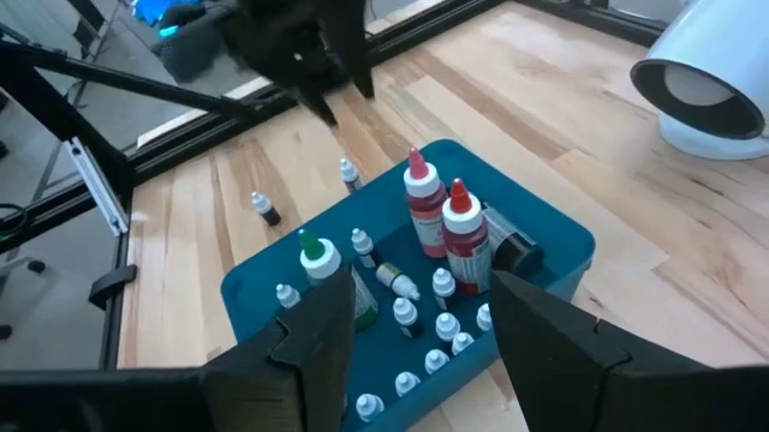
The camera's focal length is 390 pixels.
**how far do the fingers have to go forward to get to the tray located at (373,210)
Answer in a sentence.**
Moving straight along its axis, the tool tip reaches the level of the tray located at (373,210) after 250 mm.

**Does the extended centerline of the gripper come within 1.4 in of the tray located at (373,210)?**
No

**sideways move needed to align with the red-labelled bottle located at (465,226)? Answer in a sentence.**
The lateral offset of the red-labelled bottle located at (465,226) from the gripper fingertips is 44 mm right.

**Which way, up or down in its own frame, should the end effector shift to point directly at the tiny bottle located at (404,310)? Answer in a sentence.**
In the tool frame, the vertical direction toward the tiny bottle located at (404,310) is down.

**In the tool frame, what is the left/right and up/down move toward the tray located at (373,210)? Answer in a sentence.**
The in-plane displacement from the gripper axis to the tray located at (373,210) amounts to 24 mm left and 66 mm down.

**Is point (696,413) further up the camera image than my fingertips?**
No.

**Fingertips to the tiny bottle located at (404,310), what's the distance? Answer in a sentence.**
The gap from the gripper tips to the tiny bottle located at (404,310) is around 200 mm.

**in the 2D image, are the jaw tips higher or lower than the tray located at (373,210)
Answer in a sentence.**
The jaw tips are lower in the 2D image.

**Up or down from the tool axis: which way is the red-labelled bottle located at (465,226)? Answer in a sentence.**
For pointing at the red-labelled bottle located at (465,226), the required vertical shift in the gripper frame is down.

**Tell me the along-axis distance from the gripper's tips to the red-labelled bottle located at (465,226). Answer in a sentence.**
Ignoring sideways offset, the red-labelled bottle located at (465,226) is ahead of the fingertips along the approach axis by 158 mm.

